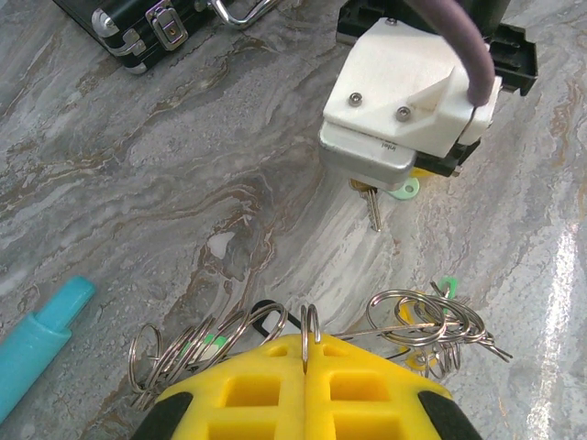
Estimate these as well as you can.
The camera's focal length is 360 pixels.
### Operator question: is the black case located at (x=139, y=31) on the right of the gripper? Write 1 for yes and 0 for no.
0

### To have my jaws aim straight at the black case located at (x=139, y=31), which way in my camera view: up or down? Reply in plain English.
For pointing at the black case located at (x=139, y=31), the required shift in the wrist image is up.

